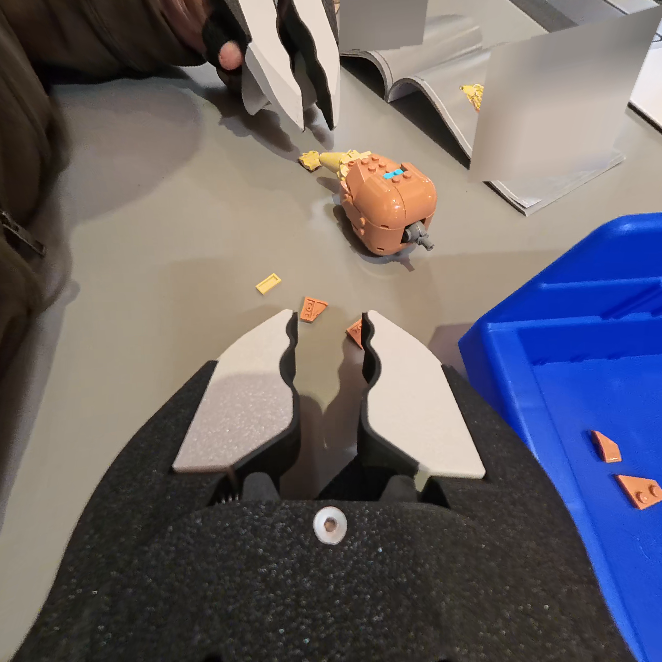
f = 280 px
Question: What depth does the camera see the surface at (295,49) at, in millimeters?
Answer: ~225 mm

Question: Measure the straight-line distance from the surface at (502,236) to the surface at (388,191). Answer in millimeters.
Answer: ~110 mm

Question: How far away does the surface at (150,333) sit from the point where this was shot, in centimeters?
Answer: ~17.2 cm

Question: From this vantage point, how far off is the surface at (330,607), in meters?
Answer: ~0.041 m

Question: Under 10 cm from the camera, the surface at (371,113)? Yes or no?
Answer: no

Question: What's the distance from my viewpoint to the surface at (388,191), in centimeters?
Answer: ~15.7 cm

